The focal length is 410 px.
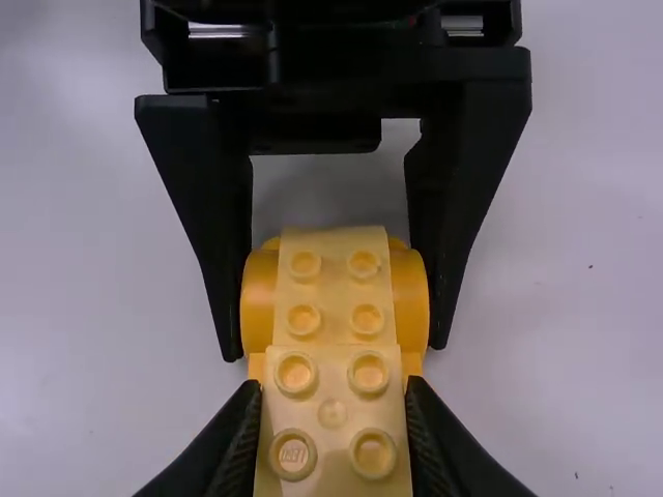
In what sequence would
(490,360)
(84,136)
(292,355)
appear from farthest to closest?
(84,136)
(490,360)
(292,355)

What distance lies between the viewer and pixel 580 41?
22.8 cm

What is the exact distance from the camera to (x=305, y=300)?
0.355ft

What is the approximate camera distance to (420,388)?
0.086 m

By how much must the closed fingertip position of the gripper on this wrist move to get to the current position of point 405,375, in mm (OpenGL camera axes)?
(19, 3, -13)

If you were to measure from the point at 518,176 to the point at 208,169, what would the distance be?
137 millimetres

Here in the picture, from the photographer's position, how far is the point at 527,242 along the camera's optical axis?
0.529 feet

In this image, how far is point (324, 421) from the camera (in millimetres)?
90

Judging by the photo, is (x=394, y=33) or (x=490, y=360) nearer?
(x=394, y=33)

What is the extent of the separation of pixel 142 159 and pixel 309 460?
168mm

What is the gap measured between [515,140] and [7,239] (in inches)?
8.02

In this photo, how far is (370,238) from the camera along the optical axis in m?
0.118

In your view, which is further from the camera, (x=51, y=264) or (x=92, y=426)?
(x=51, y=264)

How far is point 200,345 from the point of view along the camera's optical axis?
0.146 metres

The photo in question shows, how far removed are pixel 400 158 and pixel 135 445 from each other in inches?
6.07

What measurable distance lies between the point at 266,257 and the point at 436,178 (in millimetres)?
55

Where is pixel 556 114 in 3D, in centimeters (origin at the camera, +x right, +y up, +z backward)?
(11.1, 6.9, -19.9)

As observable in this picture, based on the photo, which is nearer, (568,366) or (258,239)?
(568,366)

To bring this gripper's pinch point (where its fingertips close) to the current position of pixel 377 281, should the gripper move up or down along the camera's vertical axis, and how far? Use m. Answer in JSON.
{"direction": "up", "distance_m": 0.027}

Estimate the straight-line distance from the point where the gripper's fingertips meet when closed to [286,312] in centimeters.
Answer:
2.6

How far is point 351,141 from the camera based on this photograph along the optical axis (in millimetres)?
144

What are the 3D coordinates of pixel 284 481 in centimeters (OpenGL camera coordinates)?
(-1.0, -4.8, -8.4)

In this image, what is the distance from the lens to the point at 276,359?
0.096m

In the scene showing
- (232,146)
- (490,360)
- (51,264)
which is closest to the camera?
(232,146)

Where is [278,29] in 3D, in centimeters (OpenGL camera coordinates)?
(-1.3, 5.4, -9.7)

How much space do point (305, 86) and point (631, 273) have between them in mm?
139

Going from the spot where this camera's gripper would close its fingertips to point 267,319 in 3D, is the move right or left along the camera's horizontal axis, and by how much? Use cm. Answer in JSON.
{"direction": "left", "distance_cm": 1.9}
